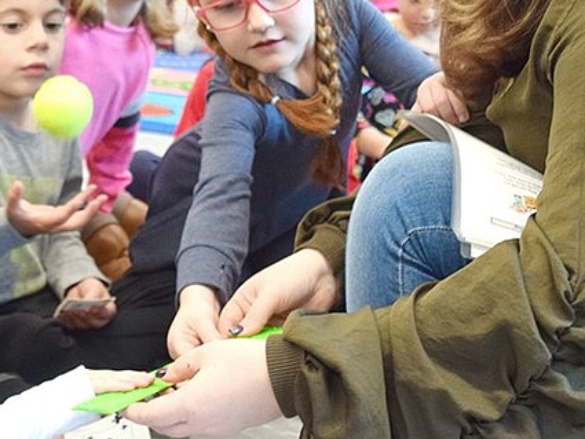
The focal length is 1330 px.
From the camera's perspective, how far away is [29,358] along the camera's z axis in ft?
6.04

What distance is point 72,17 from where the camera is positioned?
94.2 inches

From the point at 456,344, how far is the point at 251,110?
0.86m

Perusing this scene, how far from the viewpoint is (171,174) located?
2.00 meters

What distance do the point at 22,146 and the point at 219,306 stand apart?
0.58 metres

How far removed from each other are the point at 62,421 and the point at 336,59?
2.89 feet

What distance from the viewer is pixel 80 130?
204cm

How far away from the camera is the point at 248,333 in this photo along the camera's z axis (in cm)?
130

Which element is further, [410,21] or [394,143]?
[410,21]

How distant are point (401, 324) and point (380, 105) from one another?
1487mm

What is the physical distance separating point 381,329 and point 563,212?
0.52ft

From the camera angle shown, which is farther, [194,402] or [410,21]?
[410,21]

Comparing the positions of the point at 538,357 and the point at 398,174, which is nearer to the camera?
the point at 538,357

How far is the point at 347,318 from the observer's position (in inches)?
41.1

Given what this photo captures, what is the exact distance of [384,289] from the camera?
4.02 feet

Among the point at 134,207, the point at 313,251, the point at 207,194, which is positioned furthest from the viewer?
the point at 134,207

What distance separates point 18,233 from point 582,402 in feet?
3.39

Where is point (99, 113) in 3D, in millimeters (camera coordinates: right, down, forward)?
(-343, -189, 2350)

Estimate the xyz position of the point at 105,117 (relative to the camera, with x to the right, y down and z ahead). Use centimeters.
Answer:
(-34, -18, 238)

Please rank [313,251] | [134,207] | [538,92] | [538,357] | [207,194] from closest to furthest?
1. [538,357]
2. [538,92]
3. [313,251]
4. [207,194]
5. [134,207]

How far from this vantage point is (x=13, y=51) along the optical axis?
1982 millimetres

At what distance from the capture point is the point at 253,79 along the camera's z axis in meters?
1.82

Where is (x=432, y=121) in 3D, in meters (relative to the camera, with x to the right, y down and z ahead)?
(0.13, -0.09, 1.27)
